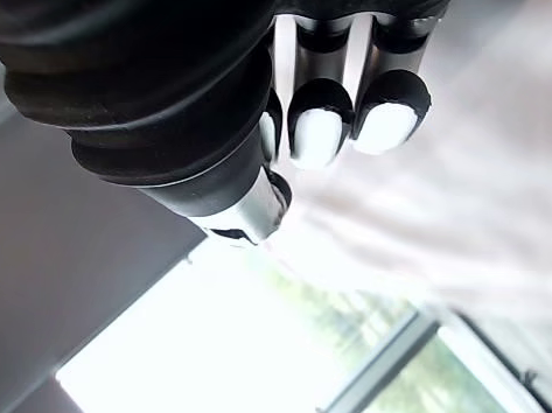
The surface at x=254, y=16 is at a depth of five centimetres.
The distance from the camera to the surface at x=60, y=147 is eighty-seven centimetres.
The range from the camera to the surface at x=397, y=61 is eleven centimetres.
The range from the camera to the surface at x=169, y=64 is five centimetres.
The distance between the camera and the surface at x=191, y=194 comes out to seven centimetres.
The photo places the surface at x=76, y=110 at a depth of five centimetres.
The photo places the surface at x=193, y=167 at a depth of six centimetres.
